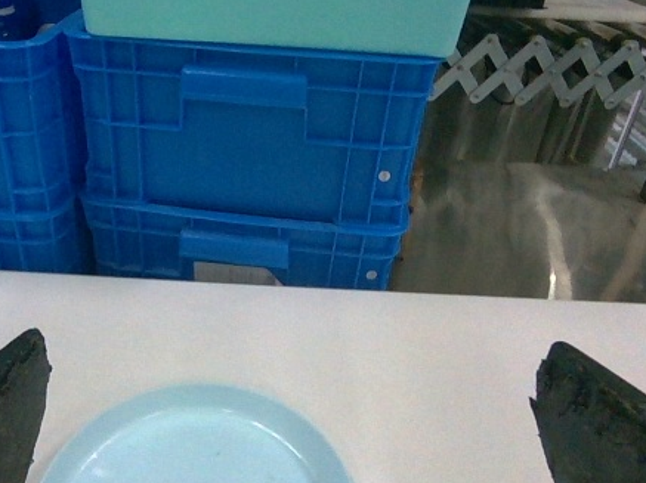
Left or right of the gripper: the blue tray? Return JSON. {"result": "left"}
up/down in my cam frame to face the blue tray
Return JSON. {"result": "down"}
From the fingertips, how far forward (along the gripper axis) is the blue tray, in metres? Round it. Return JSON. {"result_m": 0.16}
